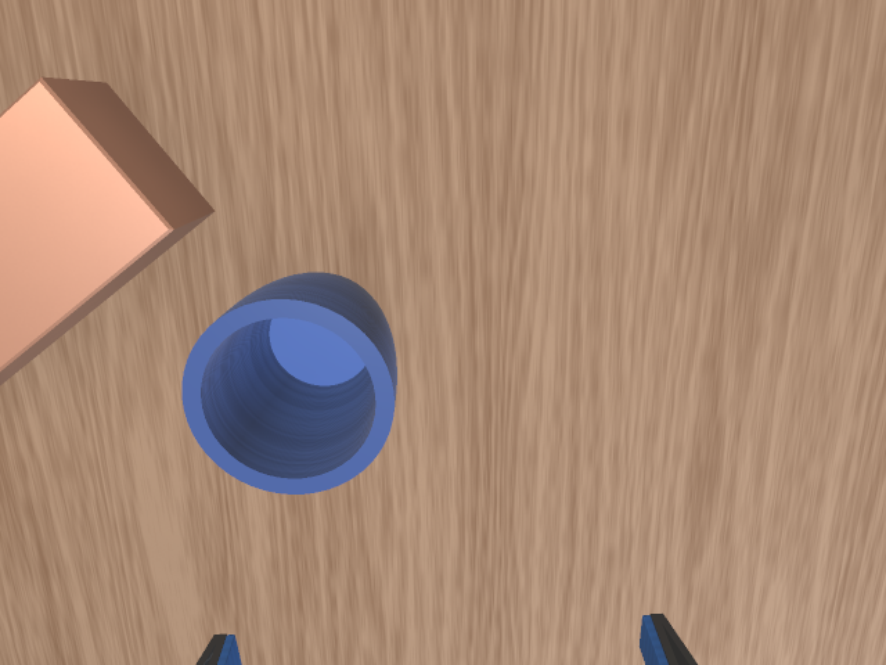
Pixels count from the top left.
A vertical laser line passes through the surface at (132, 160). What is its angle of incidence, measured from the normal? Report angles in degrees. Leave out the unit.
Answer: 90
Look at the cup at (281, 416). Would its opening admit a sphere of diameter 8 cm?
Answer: no
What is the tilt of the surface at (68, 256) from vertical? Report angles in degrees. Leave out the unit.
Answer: 90
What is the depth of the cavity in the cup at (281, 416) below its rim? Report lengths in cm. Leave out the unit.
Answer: 5
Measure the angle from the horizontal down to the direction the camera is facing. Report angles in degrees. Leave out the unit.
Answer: 72
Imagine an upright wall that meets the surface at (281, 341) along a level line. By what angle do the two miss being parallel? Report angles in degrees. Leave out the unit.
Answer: 90
